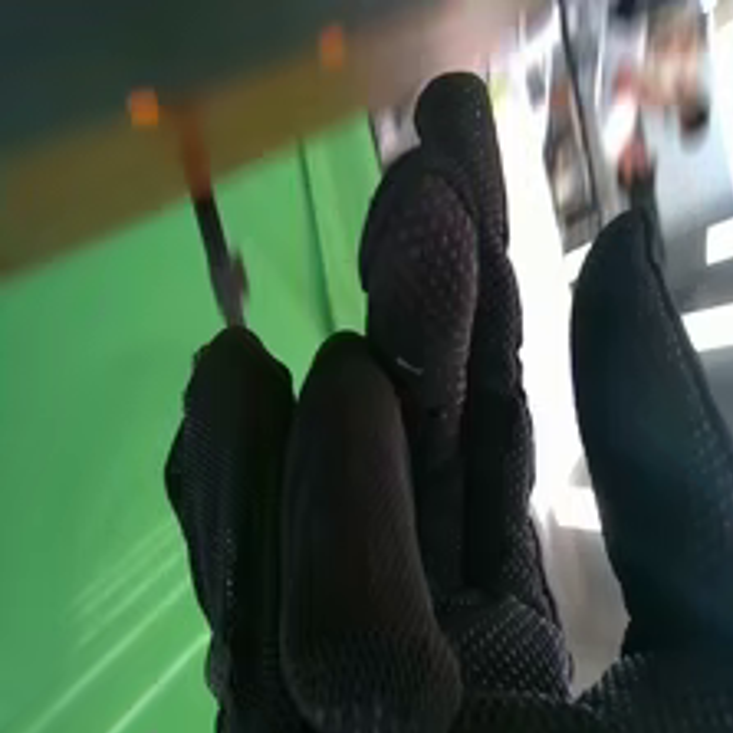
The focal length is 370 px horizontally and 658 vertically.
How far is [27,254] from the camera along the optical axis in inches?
11.64

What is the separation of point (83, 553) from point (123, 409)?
0.753 feet

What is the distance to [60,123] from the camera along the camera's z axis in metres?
0.22

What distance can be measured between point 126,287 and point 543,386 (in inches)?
109.46

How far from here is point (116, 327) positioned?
1038mm

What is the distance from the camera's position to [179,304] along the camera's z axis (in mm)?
1120

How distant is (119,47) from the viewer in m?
0.20

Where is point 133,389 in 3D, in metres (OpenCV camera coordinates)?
(-0.657, 0.036, 1.049)

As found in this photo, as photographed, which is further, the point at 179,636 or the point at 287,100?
the point at 179,636

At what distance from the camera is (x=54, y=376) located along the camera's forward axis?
967 millimetres

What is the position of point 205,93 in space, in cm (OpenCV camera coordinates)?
(-11.7, -11.2, 27.1)

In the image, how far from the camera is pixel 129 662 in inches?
40.25

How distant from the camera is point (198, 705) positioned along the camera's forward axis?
109.2cm

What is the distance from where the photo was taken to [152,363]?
3.527 feet

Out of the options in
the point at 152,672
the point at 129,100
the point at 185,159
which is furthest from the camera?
the point at 152,672

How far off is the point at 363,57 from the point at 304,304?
3.072 ft

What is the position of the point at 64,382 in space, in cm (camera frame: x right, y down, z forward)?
(-79.3, 2.4, 97.6)

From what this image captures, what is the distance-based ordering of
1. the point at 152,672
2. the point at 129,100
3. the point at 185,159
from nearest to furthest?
the point at 129,100, the point at 185,159, the point at 152,672

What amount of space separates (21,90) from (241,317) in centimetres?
22.6

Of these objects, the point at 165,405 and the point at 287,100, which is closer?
the point at 287,100

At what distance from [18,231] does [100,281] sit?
2.957 ft

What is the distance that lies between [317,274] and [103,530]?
0.76 metres

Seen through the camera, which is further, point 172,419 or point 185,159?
point 172,419
